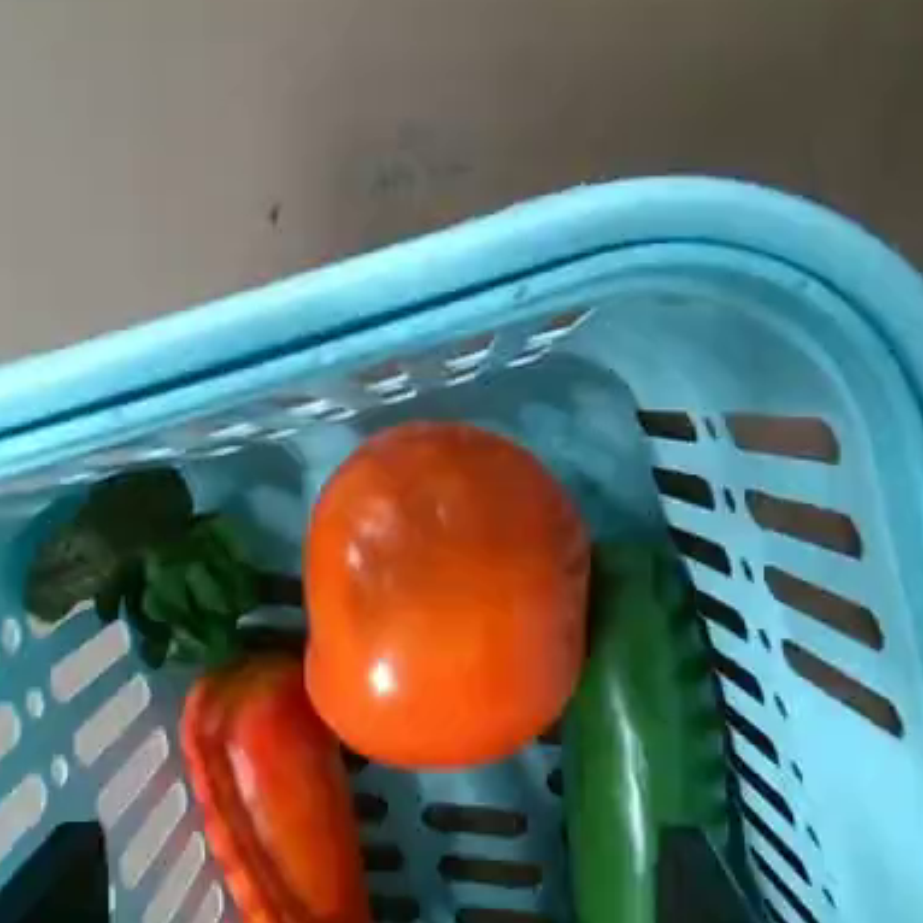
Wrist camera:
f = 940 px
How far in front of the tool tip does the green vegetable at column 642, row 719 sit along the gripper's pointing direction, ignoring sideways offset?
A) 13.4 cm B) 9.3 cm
B
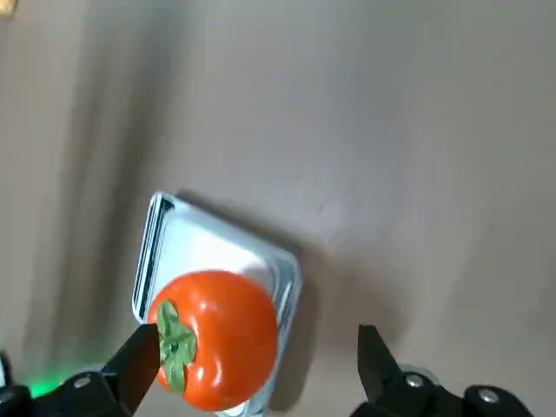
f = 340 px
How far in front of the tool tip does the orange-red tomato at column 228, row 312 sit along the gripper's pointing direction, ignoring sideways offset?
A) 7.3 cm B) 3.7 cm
B
